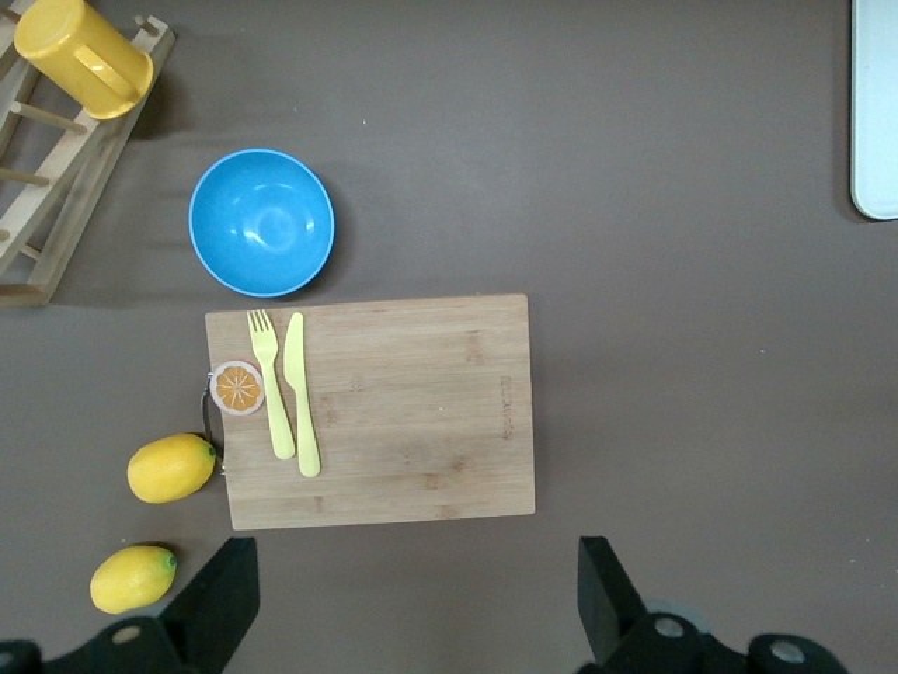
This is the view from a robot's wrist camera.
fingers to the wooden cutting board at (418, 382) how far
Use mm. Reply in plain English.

The distance separating the wooden cutting board at (418, 382) from the fingertips is 402 millimeters.

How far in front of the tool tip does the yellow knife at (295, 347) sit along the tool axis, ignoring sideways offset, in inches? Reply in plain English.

The approach-axis offset between the TCP and the yellow knife at (295, 347) is 15.5 inches.

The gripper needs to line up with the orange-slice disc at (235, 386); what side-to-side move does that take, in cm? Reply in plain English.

The left-right offset of the orange-slice disc at (235, 386) with respect to the end effector is 21.5 centimeters left.

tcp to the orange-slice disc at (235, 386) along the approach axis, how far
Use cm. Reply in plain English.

In the pointing direction, the distance still to close between the jaws and the orange-slice disc at (235, 386) is 39.3 centimeters.

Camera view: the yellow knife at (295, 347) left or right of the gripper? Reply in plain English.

In this image, the yellow knife at (295, 347) sits on the gripper's left.

